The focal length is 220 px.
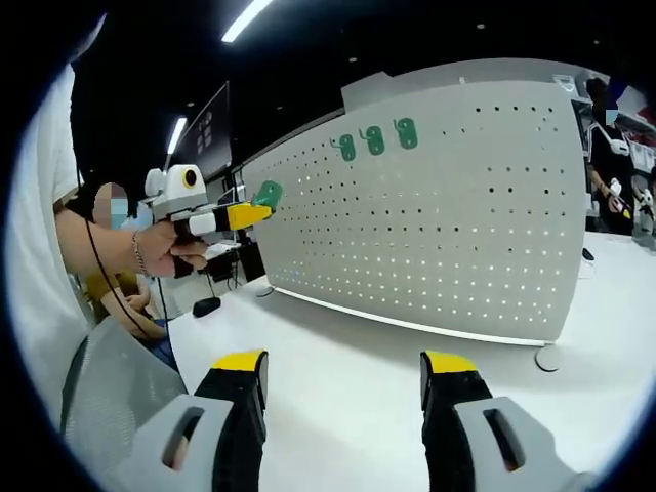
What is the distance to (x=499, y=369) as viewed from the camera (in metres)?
0.207

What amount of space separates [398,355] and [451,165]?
283 mm

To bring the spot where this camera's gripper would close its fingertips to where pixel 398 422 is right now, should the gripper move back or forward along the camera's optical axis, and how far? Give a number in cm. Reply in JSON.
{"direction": "forward", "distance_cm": 5.8}

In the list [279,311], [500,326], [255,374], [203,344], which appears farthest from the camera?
[279,311]

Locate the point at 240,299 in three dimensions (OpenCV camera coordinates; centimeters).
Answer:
(-29.9, 14.5, 59.1)

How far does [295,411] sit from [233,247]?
74.9 cm

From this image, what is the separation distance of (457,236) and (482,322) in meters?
0.143

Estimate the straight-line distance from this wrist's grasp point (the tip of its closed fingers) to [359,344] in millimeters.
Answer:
239

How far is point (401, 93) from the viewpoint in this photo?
225.7cm

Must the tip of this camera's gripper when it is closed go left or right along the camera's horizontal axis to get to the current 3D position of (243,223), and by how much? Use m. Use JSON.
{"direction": "left", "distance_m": 0.115}

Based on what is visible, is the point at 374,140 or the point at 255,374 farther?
the point at 374,140

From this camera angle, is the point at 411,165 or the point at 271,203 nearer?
the point at 271,203

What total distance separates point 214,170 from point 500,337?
3.231 ft

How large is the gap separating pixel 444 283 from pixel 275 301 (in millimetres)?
424

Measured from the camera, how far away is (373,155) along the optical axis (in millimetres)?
299

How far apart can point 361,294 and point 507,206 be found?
299 millimetres

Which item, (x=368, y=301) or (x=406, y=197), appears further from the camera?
(x=368, y=301)

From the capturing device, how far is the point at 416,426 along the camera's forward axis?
0.568 ft

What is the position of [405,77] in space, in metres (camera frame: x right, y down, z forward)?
(0.880, -2.349, 2.120)

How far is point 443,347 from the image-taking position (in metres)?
0.289

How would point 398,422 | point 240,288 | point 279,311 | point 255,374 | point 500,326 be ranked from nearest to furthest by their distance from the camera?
point 255,374, point 398,422, point 500,326, point 279,311, point 240,288

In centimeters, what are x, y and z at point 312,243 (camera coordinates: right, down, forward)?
(-5.8, -1.7, 45.1)

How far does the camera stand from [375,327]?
38.2 cm

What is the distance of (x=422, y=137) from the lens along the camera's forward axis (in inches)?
9.62

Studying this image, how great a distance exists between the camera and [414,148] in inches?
10.12

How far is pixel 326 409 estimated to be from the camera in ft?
0.732

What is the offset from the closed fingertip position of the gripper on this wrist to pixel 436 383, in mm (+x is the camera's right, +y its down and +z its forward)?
(29, 0, -56)
